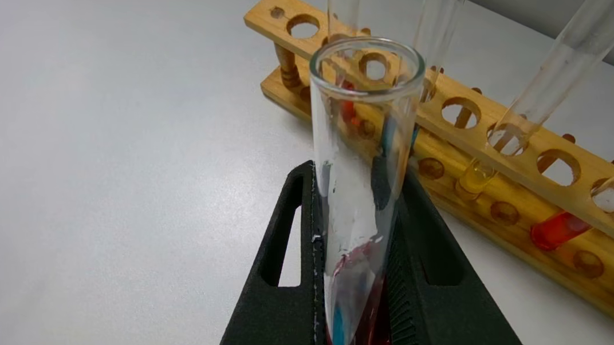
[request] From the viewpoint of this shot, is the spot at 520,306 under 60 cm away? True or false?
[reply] true
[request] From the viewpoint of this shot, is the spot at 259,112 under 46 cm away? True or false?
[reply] true
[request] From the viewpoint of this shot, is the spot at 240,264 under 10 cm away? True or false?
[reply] false
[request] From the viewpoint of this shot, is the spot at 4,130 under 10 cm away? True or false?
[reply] false
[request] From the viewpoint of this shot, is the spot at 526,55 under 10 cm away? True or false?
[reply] false
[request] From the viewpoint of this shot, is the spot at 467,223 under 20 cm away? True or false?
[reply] false
